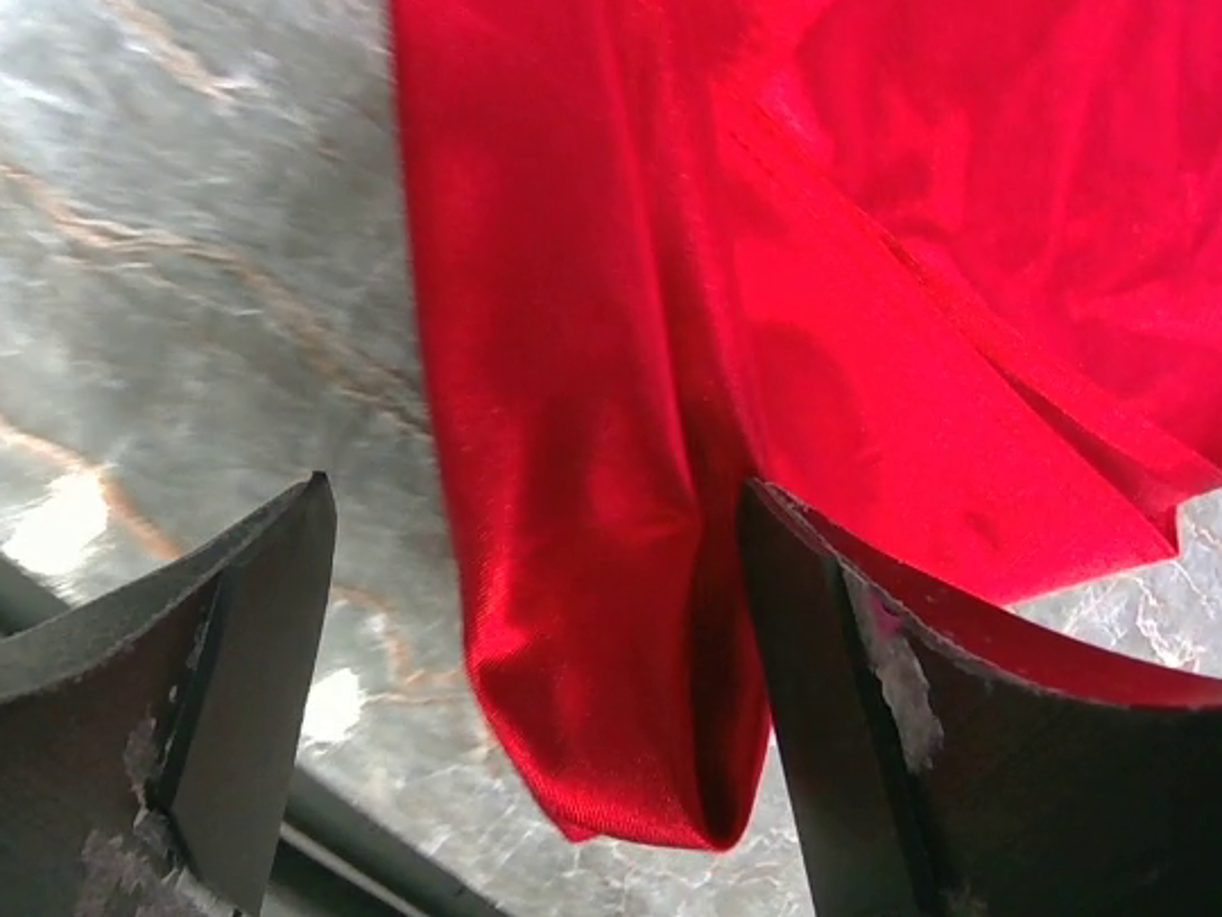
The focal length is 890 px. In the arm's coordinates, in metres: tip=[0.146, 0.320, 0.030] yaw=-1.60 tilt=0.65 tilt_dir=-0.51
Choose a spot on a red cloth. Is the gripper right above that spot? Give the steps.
Red cloth: at (838, 164)
Going straight down, the gripper lands at: (515, 480)
Offset right in the picture ~ 0.065 m
Offset up in the picture ~ 0.054 m
Picture right, in the arm's axes = (cos(yaw), sin(yaw)) = (cos(-1.60), sin(-1.60)) = (-0.029, -1.000)
Picture up, in the arm's axes = (-sin(yaw), cos(yaw)) = (1.000, -0.029)
Move = offset right * picture right + offset up * picture up = 0.065 * (-0.029, -1.000) + 0.054 * (1.000, -0.029) = (0.052, -0.067) m
Goal = tip + move = (0.146, 0.320) + (0.052, -0.067) = (0.198, 0.253) m
Length of the move = sqrt(0.052**2 + (-0.067)**2) = 0.085 m
Lined up (within 0.02 m)? 0.085 >= 0.02, so no
